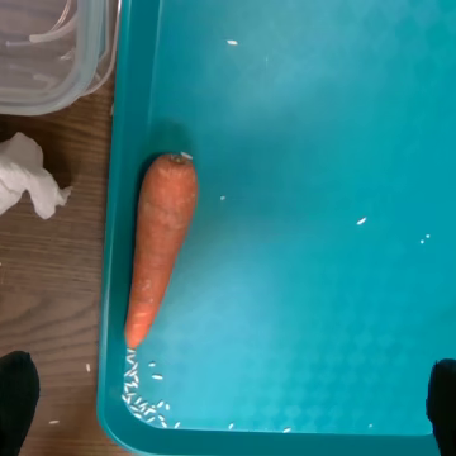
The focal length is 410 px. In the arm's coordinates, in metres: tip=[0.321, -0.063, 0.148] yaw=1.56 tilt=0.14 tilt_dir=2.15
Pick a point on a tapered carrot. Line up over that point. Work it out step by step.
Tapered carrot: pixel (170, 190)
Spot straight below the gripper: (201, 189)
Error right in the picture ≈ -0.016 m
Error up in the picture ≈ 0.008 m
Picture right, in the arm's axes = (cos(yaw), sin(yaw)) = (cos(1.56), sin(1.56)) = (0.011, 1.000)
Picture up, in the arm's axes = (-sin(yaw), cos(yaw)) = (-1.000, 0.011)
Move = error right × picture right + error up × picture up = -0.016 × (0.011, 1.000) + 0.008 × (-1.000, 0.011) = (-0.008, -0.016) m
New position = tip + move = (0.321, -0.063) + (-0.008, -0.016) = (0.313, -0.079) m
Distance to move = √((-0.008)² + (-0.016)²) = 0.018 m
Lined up before moving (within 0.02 m)? 0.018 < 0.02, so yes
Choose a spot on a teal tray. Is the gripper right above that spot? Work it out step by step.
Teal tray: pixel (378, 119)
Spot straight below the gripper: (201, 189)
Error right in the picture ≈ 0.100 m
Error up in the picture ≈ 0.039 m
Picture right, in the arm's axes = (cos(yaw), sin(yaw)) = (cos(1.56), sin(1.56)) = (0.011, 1.000)
Picture up, in the arm's axes = (-sin(yaw), cos(yaw)) = (-1.000, 0.011)
Move = error right × picture right + error up × picture up = 0.100 × (0.011, 1.000) + 0.039 × (-1.000, 0.011) = (-0.038, 0.100) m
New position = tip + move = (0.321, -0.063) + (-0.038, 0.100) = (0.283, 0.037) m
Distance to move = √((-0.038)² + 0.100²) = 0.107 m
Lined up (within 0.02 m)? 0.107 ≥ 0.02, so no
